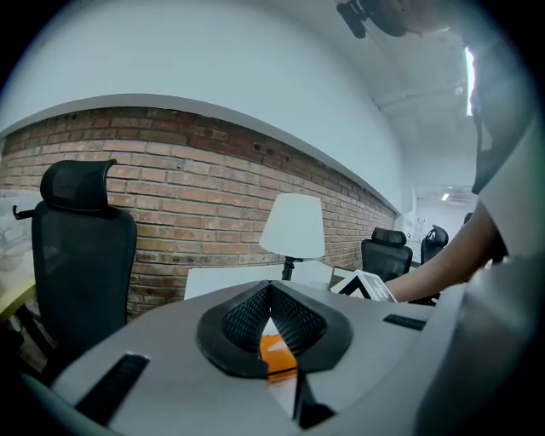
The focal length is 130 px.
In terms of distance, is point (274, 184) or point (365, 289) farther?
point (274, 184)

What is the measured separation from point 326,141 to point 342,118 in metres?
0.356

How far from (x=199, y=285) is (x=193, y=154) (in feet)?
1.764

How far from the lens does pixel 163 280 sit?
1.490 feet

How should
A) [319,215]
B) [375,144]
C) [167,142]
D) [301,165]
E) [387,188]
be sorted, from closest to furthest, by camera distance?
[319,215], [167,142], [301,165], [375,144], [387,188]

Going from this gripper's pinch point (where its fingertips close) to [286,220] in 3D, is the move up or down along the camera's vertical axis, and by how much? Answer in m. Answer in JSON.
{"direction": "up", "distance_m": 0.049}

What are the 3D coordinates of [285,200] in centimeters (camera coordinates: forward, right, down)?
(36.1, 4.1, -5.1)

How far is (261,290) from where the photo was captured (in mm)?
96

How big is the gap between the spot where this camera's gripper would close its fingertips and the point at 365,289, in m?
0.122

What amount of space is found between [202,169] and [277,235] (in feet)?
1.447

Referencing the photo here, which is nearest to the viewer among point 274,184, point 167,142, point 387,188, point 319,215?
point 319,215

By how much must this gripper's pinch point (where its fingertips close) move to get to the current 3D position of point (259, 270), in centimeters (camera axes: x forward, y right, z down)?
(52.2, -6.9, 21.3)

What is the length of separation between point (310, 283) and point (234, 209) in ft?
1.646

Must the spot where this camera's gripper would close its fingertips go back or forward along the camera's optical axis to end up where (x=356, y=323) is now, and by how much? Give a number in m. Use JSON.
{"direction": "back", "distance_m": 0.067}

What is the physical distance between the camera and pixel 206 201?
528 millimetres

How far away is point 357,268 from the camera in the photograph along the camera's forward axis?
1341mm

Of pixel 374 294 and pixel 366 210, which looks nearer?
pixel 374 294

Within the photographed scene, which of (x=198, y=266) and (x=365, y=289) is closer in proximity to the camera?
(x=365, y=289)

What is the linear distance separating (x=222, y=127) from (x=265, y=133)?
0.206m

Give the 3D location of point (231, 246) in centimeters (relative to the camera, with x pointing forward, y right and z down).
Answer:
(60.2, -19.4, 13.6)

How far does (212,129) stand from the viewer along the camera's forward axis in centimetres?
49.3

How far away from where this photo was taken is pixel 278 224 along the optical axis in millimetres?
355

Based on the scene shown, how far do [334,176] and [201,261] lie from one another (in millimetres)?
1046

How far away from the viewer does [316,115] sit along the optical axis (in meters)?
0.604

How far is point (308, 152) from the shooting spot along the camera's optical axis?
67.9 cm

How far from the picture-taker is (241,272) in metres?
0.587

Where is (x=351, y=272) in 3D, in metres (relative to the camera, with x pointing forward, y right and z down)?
(0.494, 0.356, 0.243)
